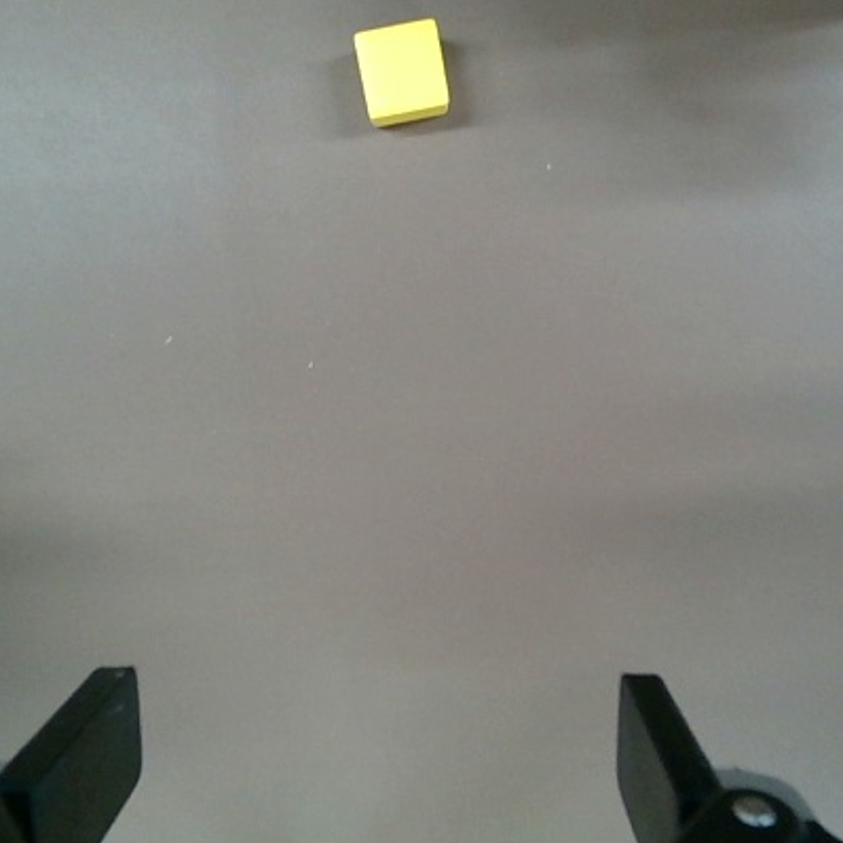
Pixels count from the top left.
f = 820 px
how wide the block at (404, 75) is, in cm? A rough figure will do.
Roughly 5 cm.
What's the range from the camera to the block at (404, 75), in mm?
Approximately 486 mm.
